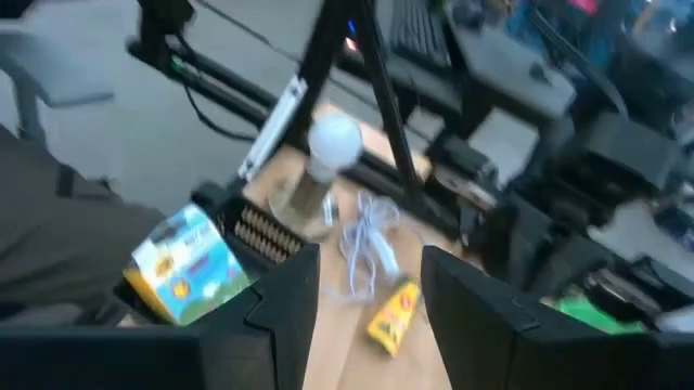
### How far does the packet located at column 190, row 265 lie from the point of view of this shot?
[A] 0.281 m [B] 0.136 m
[A]

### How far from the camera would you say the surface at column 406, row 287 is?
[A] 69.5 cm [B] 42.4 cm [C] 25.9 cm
[B]

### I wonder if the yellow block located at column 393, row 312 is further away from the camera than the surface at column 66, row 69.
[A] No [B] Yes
[A]

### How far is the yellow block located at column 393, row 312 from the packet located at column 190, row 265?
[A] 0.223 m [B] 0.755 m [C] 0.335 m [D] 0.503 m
[A]

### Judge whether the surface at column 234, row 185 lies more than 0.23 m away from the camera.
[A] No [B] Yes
[B]

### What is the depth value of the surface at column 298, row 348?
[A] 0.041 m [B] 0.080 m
[B]

